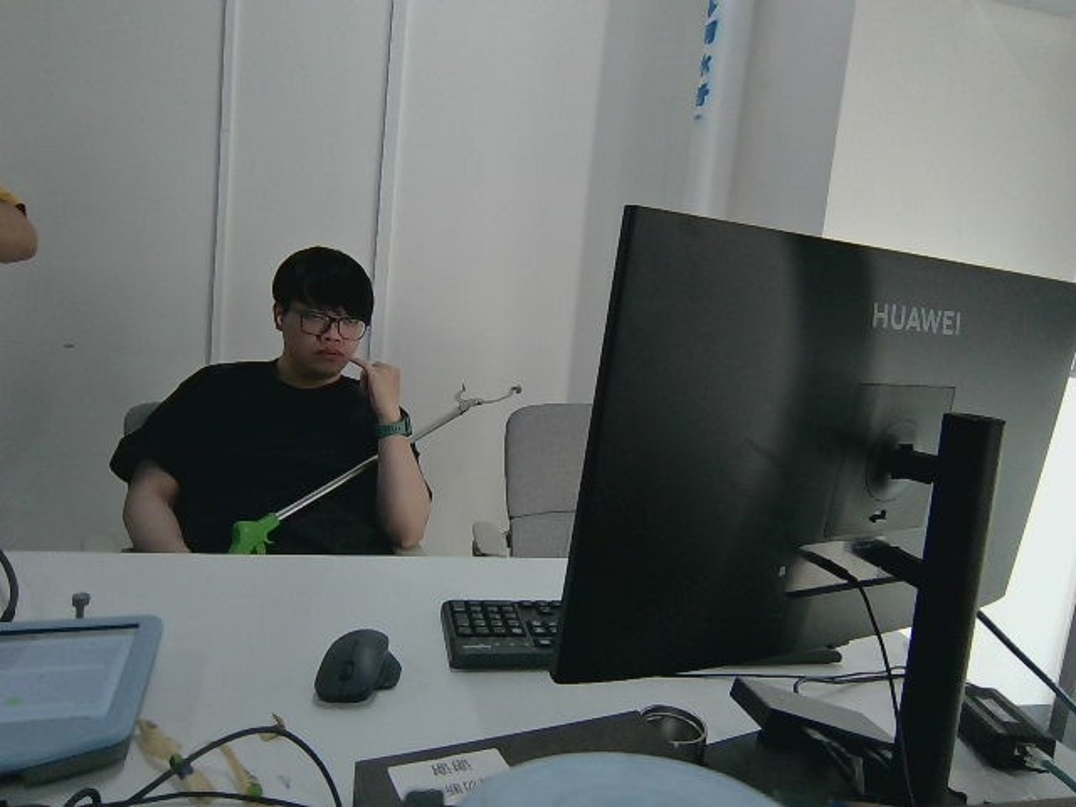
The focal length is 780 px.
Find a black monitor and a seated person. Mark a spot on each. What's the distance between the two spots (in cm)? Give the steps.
Black monitor: at (791, 456), depth ≈ 55.0 cm
Seated person: at (301, 437), depth ≈ 146.8 cm
Difference in the image plane ≈ 62.8 cm
Depth difference = 146.8 − 55.0 = 91.8 cm
Distance = √(difference in the image plane² + depth difference²) = √(62.8² + 91.8²) = 111.2 cm
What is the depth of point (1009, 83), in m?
1.795
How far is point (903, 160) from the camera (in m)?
1.762
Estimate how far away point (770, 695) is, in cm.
67.0
